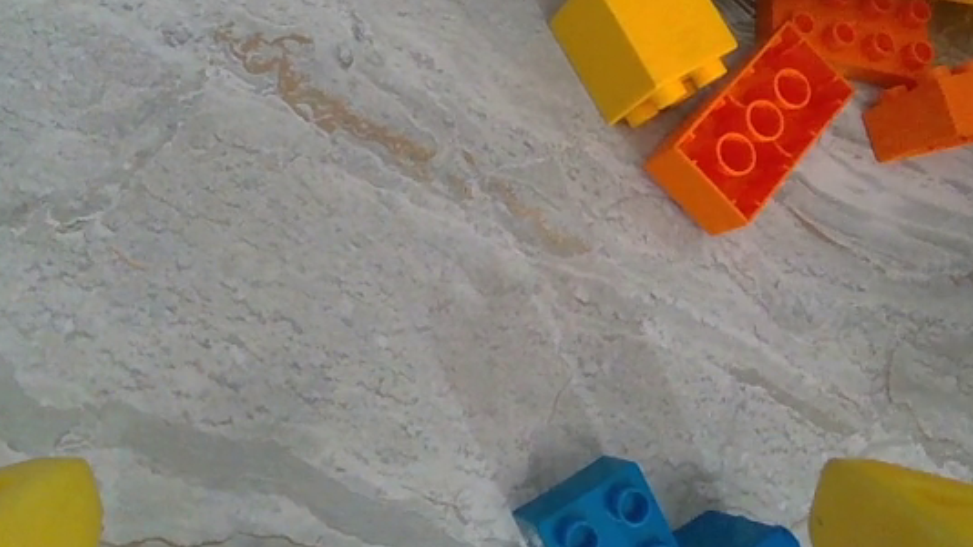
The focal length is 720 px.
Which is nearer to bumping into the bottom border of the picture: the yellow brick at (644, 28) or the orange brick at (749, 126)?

The orange brick.

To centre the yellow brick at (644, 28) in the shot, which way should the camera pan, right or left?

Right.

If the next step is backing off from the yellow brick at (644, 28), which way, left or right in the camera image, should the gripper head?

Left.

